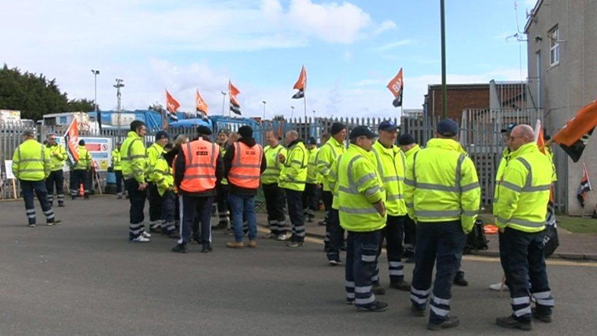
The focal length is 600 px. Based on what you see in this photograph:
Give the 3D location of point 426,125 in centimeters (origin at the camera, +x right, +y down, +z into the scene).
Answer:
(361, -121, 1691)

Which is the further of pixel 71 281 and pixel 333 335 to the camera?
pixel 71 281

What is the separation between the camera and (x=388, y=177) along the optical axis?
7.38m

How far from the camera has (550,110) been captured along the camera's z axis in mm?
17844

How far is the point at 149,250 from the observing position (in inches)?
403

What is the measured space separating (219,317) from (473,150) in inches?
486

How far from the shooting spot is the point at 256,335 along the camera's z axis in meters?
5.66

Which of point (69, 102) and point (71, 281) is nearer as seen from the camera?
point (71, 281)

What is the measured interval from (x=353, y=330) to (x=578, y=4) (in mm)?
14090

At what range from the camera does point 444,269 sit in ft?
19.4

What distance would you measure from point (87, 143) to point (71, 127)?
59.0 inches

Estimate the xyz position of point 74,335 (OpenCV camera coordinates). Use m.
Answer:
(-2.08, 1.56, 5.59)

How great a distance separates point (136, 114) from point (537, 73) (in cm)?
1676

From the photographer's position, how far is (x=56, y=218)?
1474 centimetres

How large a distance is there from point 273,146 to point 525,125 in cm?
607

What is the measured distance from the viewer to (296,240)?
10.8m

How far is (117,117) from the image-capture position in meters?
27.7

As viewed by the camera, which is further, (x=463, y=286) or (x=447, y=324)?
(x=463, y=286)

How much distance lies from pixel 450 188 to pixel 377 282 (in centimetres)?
203

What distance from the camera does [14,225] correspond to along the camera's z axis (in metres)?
13.4

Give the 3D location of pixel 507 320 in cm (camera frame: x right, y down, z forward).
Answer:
(209, 152, 599)

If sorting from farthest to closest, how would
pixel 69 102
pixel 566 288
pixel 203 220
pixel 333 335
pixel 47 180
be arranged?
pixel 69 102 > pixel 47 180 > pixel 203 220 > pixel 566 288 > pixel 333 335

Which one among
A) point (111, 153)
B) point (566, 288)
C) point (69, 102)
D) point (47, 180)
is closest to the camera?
point (566, 288)
